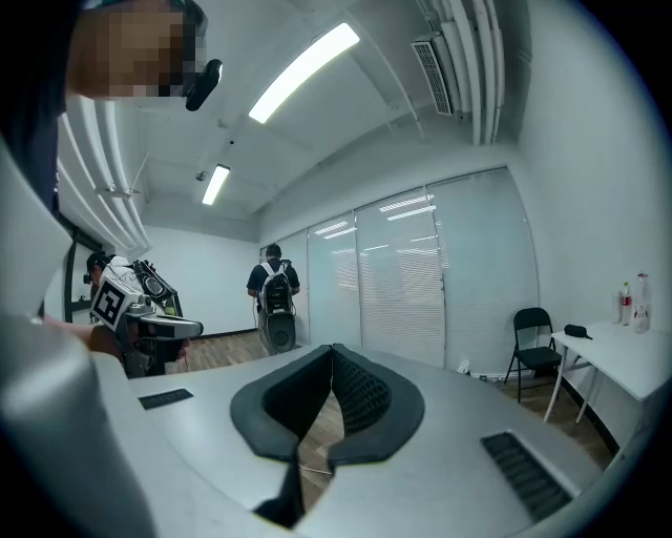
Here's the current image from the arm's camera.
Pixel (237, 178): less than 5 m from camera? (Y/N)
Y
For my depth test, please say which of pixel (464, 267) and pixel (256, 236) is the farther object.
Pixel (256, 236) is further.
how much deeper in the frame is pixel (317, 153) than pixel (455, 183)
by 0.94 m
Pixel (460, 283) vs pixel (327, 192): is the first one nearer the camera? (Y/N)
Y
